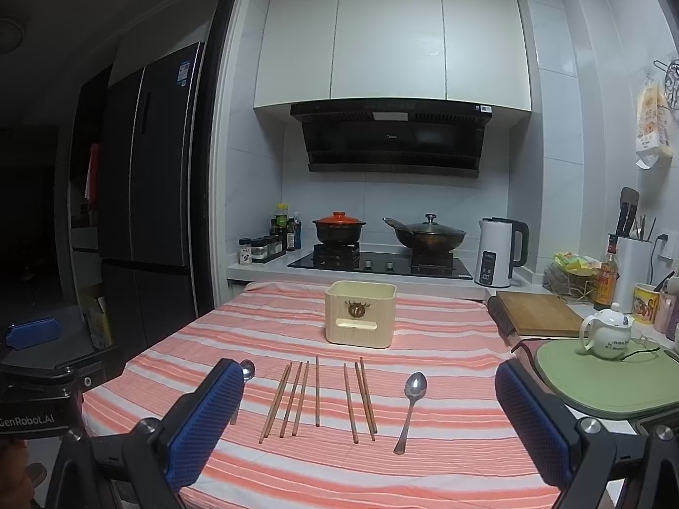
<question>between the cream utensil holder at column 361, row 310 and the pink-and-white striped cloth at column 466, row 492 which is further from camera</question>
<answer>The cream utensil holder, it's more distant.</answer>
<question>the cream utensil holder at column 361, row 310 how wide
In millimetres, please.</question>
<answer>It measures about 161 millimetres.</answer>
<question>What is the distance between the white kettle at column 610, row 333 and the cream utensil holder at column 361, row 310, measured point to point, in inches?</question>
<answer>Around 21.5 inches.</answer>
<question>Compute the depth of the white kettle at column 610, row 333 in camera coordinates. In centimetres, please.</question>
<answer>I'd say 44.5 centimetres.</answer>
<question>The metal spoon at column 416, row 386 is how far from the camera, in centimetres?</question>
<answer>About 52.6 centimetres from the camera.</answer>
